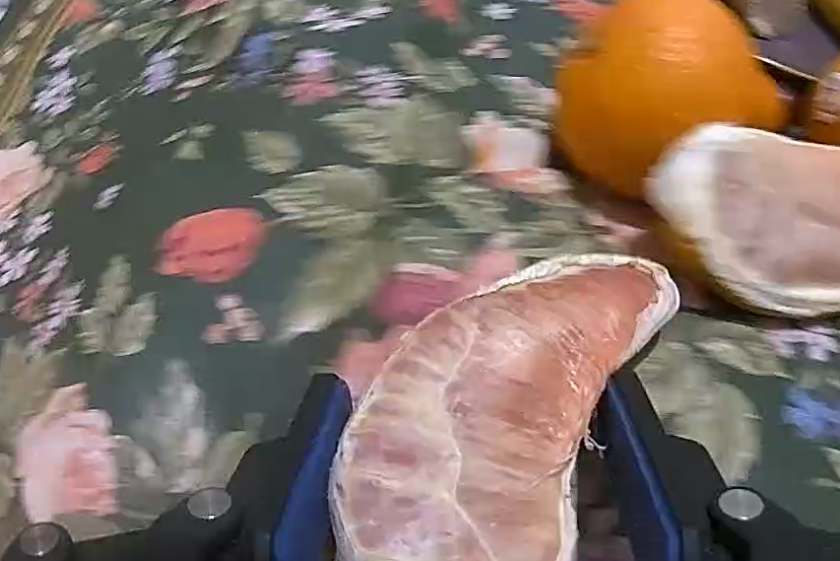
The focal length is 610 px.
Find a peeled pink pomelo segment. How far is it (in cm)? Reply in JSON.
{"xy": [478, 448], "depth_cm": 9.7}
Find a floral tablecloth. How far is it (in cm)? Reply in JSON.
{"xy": [133, 211], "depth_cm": 16.0}
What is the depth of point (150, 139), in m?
0.186
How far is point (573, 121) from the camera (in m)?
0.172
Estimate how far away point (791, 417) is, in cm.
13.9
